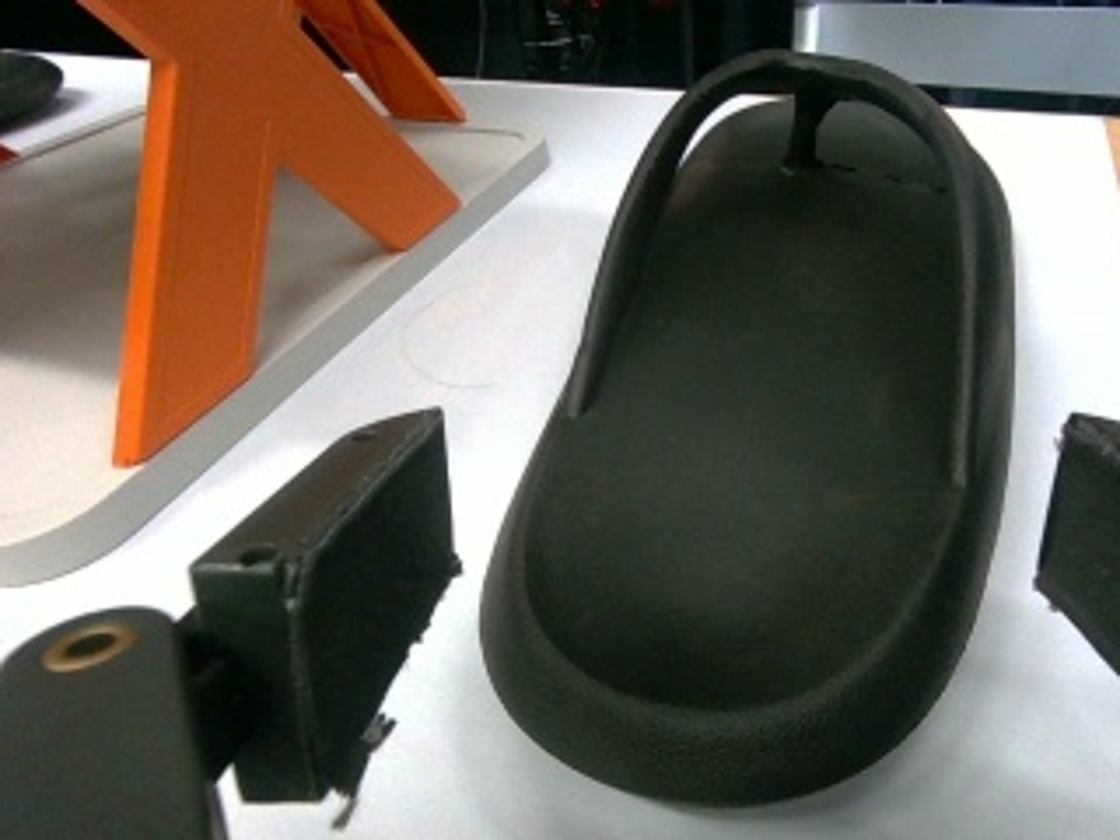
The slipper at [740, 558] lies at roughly 14.0 centimeters from the camera.
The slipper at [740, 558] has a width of 9.2 centimeters.
